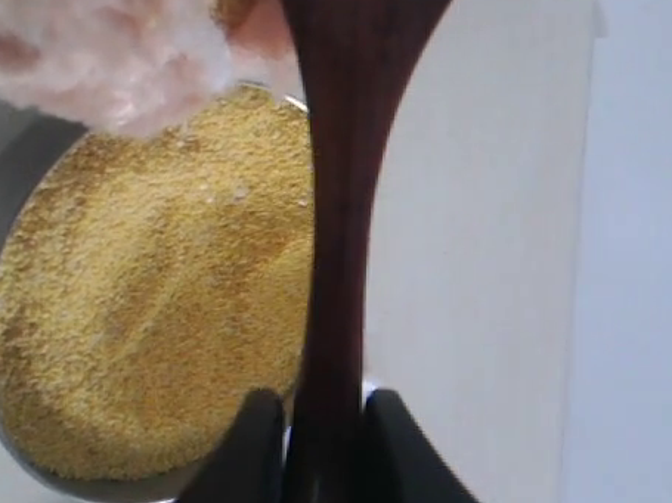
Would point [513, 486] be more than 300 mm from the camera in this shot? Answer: yes
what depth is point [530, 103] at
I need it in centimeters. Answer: 49 cm
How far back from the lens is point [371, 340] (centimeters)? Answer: 44 cm
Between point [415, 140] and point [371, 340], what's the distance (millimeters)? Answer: 122 mm
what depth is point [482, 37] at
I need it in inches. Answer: 17 in
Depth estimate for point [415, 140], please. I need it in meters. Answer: 0.41 m
